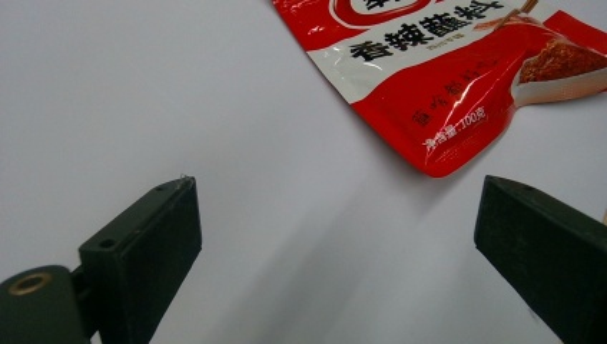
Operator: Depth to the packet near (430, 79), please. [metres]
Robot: 0.170 m
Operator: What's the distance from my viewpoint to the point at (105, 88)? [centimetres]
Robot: 21.1 cm
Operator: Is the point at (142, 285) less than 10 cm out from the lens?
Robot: Yes
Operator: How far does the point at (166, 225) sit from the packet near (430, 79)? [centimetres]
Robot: 15.4 cm
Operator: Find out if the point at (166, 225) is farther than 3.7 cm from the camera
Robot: Yes
